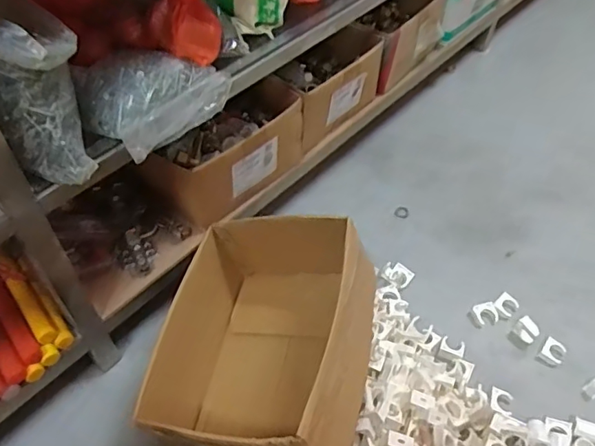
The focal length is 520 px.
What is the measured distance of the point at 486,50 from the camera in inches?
50.34

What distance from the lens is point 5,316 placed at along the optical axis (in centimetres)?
62.8

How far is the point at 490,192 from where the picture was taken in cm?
97.8

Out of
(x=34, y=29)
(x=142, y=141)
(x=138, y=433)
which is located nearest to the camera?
(x=34, y=29)

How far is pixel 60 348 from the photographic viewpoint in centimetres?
62.0

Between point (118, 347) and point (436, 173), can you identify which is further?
point (436, 173)

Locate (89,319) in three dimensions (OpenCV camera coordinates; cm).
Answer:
(-26.5, 12.2, 64.9)

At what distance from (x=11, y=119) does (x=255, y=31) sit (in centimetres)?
33.0

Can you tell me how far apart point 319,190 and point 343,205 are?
0.055 m

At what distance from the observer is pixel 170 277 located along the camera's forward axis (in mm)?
739

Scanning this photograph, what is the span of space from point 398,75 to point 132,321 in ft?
2.116

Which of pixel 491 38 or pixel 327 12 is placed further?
pixel 491 38

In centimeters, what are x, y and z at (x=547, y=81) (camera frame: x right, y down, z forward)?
(57.2, -32.3, 122.8)

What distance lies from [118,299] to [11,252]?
0.152 metres

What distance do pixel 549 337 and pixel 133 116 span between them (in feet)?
2.128

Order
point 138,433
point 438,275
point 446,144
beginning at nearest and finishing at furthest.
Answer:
1. point 138,433
2. point 438,275
3. point 446,144

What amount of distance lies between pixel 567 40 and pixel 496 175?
0.538m

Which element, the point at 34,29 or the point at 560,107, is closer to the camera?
the point at 34,29

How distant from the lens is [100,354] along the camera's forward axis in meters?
0.709

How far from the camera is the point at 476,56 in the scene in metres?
1.261

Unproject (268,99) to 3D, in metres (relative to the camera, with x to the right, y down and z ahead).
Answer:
(-0.046, -0.191, 0.810)

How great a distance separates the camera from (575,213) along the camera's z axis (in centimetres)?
93.7

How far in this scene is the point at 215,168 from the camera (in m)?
0.708
